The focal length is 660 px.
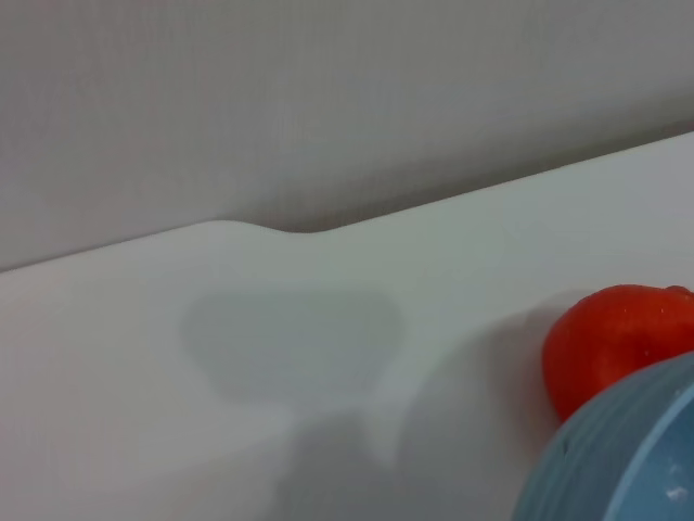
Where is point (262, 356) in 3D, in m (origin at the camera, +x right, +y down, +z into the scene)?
(-0.036, 0.044, 0.312)

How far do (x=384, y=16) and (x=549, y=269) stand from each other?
0.517 ft

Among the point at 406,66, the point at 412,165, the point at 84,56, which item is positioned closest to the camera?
the point at 84,56

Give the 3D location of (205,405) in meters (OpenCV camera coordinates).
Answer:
(-0.060, 0.064, 0.298)

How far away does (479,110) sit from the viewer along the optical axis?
343mm

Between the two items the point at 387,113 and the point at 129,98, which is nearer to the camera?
the point at 129,98

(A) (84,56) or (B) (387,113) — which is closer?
(A) (84,56)

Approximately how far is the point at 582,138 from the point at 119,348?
0.290 m

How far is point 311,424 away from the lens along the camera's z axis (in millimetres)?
297

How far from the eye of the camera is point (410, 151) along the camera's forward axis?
1.159 ft

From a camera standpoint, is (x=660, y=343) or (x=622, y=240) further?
(x=622, y=240)

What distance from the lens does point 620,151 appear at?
38.8 centimetres

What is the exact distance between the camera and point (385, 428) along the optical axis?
299 mm

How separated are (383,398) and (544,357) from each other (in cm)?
7.5

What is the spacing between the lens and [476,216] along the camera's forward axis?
1.175ft

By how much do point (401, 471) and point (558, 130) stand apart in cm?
21.8

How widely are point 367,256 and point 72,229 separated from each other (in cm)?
14.4

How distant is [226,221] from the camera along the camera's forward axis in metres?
0.347

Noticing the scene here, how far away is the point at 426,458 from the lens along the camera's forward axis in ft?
0.964

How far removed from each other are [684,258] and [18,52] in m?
0.325

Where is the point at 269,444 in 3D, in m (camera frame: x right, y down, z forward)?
(-0.031, 0.080, 0.292)

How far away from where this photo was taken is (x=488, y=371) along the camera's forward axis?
0.315 m

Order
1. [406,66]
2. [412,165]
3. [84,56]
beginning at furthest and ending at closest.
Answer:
[412,165] > [406,66] > [84,56]
